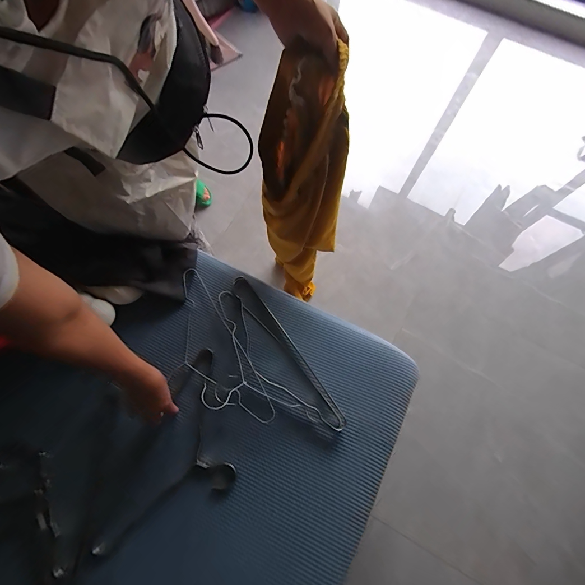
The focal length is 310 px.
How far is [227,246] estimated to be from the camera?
4.158 ft

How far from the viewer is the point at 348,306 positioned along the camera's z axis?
1.249 metres

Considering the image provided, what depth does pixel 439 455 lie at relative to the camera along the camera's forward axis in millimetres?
1065

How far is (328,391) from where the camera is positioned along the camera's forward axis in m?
0.674

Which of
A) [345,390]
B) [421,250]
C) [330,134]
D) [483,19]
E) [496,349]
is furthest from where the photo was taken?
[483,19]

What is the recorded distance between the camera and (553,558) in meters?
0.968

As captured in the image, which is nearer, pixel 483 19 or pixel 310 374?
pixel 310 374

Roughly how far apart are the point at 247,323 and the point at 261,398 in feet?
0.554

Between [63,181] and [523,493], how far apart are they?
149.3cm

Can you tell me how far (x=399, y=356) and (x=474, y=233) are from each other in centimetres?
94.3

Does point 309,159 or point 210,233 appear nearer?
point 309,159

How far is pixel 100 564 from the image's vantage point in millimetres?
565

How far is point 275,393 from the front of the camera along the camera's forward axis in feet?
2.157

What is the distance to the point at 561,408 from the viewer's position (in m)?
1.083

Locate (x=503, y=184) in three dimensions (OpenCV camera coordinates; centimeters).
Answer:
(154.5, -79.0, 228.9)

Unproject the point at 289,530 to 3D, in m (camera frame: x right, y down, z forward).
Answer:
(-0.006, 0.472, 0.620)

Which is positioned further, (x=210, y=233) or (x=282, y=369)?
(x=210, y=233)

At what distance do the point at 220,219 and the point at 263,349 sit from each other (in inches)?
30.53

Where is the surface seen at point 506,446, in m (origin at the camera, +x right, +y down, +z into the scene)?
(0.716, 0.515, 1.047)

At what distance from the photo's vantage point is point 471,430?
106.9cm

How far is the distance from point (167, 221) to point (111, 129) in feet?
1.380

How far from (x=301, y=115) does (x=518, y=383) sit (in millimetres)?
1169

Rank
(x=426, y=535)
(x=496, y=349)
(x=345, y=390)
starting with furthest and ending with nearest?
(x=496, y=349), (x=426, y=535), (x=345, y=390)
